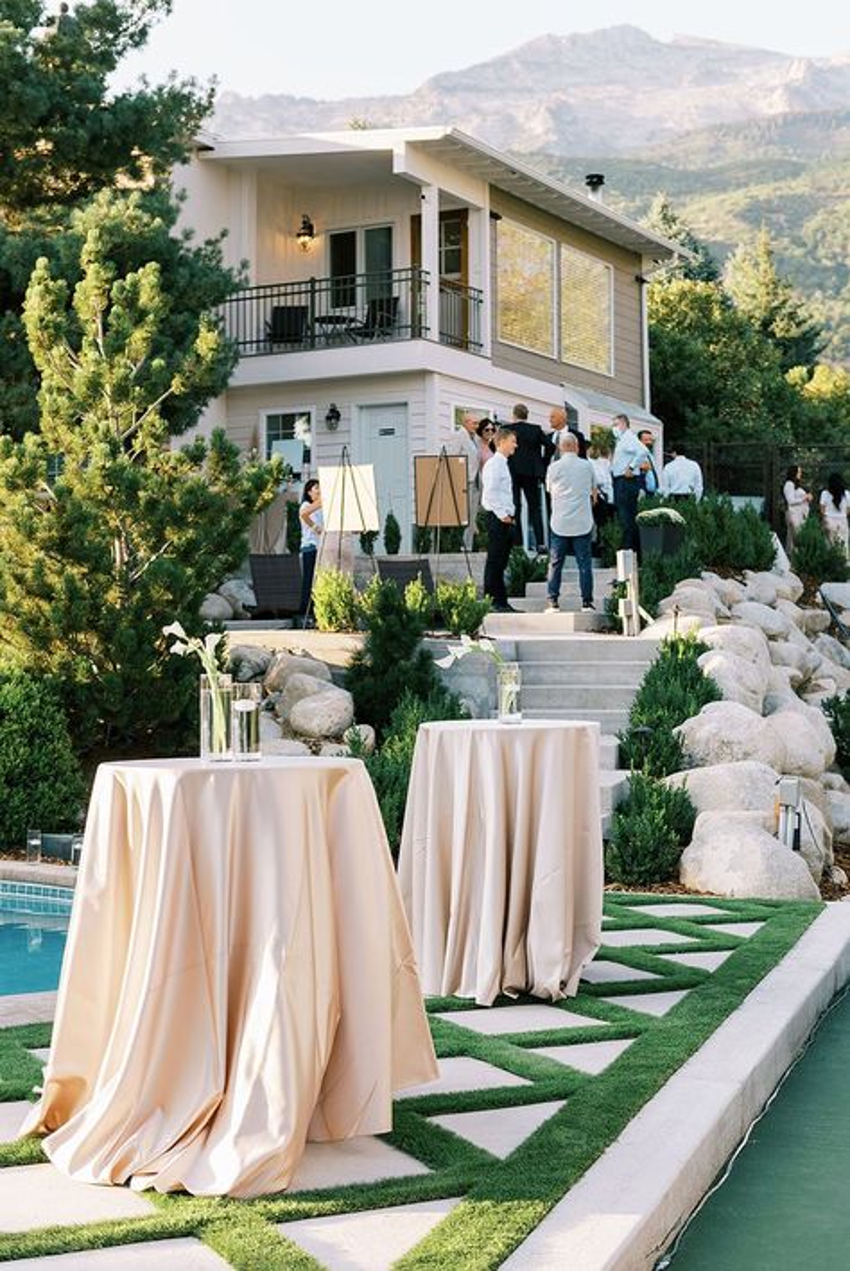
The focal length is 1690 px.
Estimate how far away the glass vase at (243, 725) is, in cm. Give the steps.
Endpoints: (245, 683), (245, 759)
Real size ≈ 22.8 cm
Apparent size = 759 - 683 = 76 px
Depth = focal length * real size / apparent size = 1690 * 22.8 / 76 = 507.0 cm
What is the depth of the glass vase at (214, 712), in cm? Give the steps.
Endpoints: (218, 677), (214, 759)
Real size ≈ 25.5 cm
Apparent size = sqrt((218 - 214)^2 + (759 - 677)^2) = 82 px
Depth = focal length * real size / apparent size = 1690 * 25.5 / 82 = 525.5 cm
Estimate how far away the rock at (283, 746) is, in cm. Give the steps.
Endpoints: (260, 748), (310, 749)
Real size ≈ 37.2 cm
Apparent size = sqrt((310 - 260)^2 + (749 - 748)^2) = 50 px
Depth = focal length * real size / apparent size = 1690 * 37.2 / 50 = 1257.4 cm
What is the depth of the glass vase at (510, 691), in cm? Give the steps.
Endpoints: (508, 661), (509, 721)
Real size ≈ 25.5 cm
Apparent size = sqrt((509 - 508)^2 + (721 - 661)^2) = 60 px
Depth = focal length * real size / apparent size = 1690 * 25.5 / 60 = 718.2 cm
